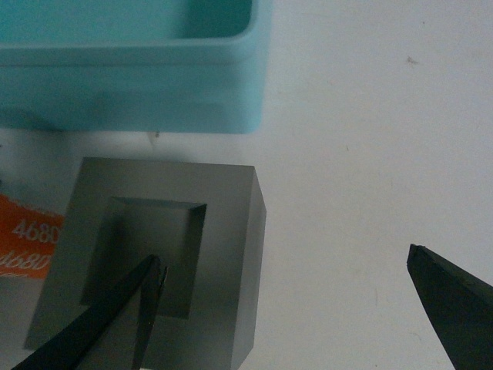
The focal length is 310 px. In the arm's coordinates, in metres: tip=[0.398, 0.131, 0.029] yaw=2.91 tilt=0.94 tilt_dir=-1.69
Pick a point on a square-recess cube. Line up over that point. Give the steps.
Square-recess cube: pixel (231, 223)
Where the gripper would land: (281, 290)
Error right in the picture: about -0.019 m
Error up in the picture: about 0.021 m
Picture right, in the arm's axes = (cos(yaw), sin(yaw)) = (cos(2.91), sin(2.91)) = (-0.973, 0.230)
Picture up, in the arm's axes = (-sin(yaw), cos(yaw)) = (-0.230, -0.973)
Move = error right * picture right + error up * picture up = -0.019 * (-0.973, 0.230) + 0.021 * (-0.230, -0.973) = (0.014, -0.025) m
Goal = tip + move = (0.398, 0.131) + (0.014, -0.025) = (0.412, 0.106) m
Length of the move = sqrt(0.014^2 + (-0.025)^2) = 0.029 m
Already lined up (within 0.02 m)? 0.029 >= 0.02, so no
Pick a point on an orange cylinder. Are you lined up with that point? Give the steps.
Orange cylinder: pixel (27, 243)
Where the gripper would land: (281, 290)
Error right in the picture: about -0.147 m
Error up in the picture: about 0.020 m
Picture right, in the arm's axes = (cos(yaw), sin(yaw)) = (cos(2.91), sin(2.91)) = (-0.973, 0.230)
Picture up, in the arm's axes = (-sin(yaw), cos(yaw)) = (-0.230, -0.973)
Move = error right * picture right + error up * picture up = -0.147 * (-0.973, 0.230) + 0.020 * (-0.230, -0.973) = (0.138, -0.053) m
Goal = tip + move = (0.398, 0.131) + (0.138, -0.053) = (0.536, 0.078) m
Length of the move = sqrt(0.138^2 + (-0.053)^2) = 0.148 m
Lined up (within 0.02 m)? 0.148 >= 0.02, so no
